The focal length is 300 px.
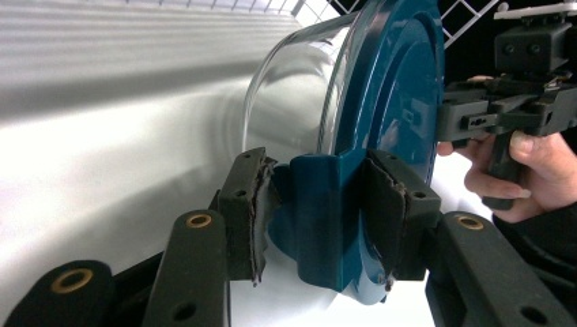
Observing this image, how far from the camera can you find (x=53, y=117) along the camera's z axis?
133mm

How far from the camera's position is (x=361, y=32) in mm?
101

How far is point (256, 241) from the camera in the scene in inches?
3.11

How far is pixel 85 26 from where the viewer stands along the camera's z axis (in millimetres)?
172

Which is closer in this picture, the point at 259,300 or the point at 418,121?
the point at 259,300

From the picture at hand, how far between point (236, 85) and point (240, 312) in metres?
0.153

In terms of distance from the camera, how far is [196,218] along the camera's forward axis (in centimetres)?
7.0

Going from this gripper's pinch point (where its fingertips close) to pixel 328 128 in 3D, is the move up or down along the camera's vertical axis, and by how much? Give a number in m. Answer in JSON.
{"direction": "up", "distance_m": 0.019}

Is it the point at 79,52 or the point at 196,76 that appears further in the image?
the point at 196,76

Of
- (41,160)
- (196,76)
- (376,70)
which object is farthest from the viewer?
(196,76)

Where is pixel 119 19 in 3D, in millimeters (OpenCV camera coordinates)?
(-110, -94, 191)

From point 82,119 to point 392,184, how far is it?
14.3cm

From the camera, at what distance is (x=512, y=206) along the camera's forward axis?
0.855 ft

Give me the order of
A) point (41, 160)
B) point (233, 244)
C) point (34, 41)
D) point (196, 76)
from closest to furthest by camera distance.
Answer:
point (233, 244) < point (41, 160) < point (34, 41) < point (196, 76)

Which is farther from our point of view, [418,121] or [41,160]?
[418,121]

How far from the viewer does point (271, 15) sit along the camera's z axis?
0.324 m

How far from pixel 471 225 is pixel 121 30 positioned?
0.214 metres

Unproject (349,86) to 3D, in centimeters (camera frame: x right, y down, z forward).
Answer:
(2.0, -2.5, 9.6)

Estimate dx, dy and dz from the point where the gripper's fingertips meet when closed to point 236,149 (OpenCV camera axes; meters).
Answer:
(-0.043, -0.017, 0.073)

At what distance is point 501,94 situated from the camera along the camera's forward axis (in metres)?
0.237

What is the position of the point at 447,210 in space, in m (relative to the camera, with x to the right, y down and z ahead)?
(0.177, 0.052, 0.329)

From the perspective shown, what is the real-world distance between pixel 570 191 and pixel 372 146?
0.740 feet

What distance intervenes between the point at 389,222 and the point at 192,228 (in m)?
0.051

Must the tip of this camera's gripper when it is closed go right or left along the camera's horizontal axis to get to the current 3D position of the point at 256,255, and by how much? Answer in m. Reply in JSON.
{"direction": "left", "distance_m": 0.018}

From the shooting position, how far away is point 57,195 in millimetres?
118

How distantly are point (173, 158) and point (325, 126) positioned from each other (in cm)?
9.4

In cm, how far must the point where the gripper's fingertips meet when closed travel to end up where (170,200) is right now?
7.4
